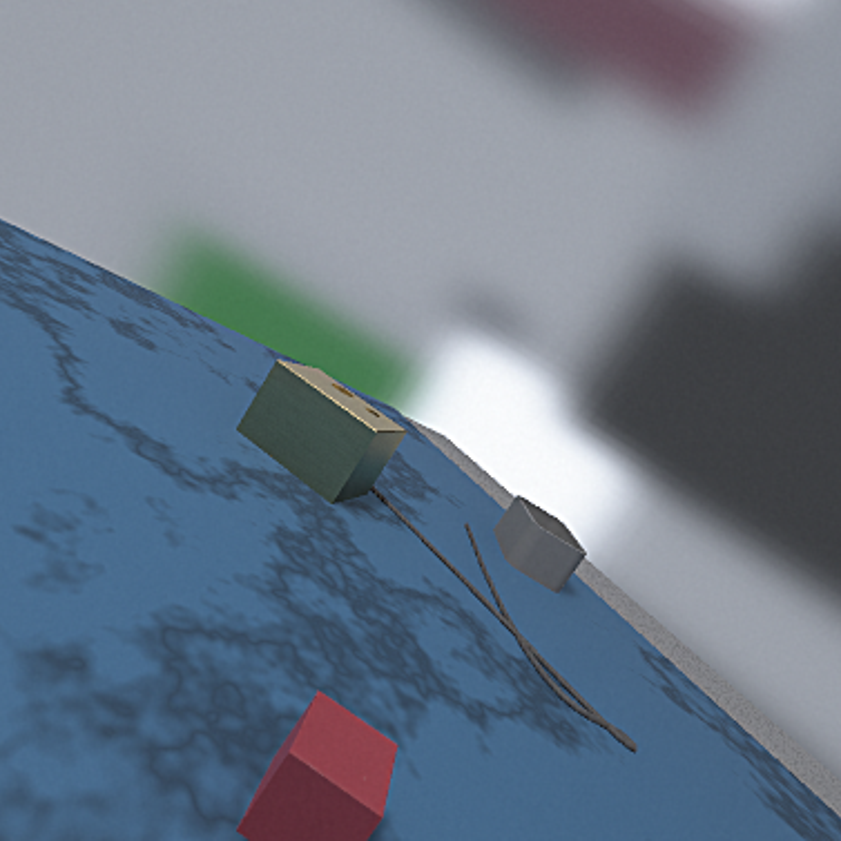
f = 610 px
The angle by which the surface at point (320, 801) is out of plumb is 0°.
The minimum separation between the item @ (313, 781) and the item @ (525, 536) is 288 mm.
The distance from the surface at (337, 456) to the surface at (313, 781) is 212 mm.
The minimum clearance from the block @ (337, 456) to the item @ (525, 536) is 118 mm.
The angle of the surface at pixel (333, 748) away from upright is 90°.
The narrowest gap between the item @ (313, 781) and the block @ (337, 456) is 183 mm.
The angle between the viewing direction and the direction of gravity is 82°.
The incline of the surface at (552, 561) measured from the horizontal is 90°.
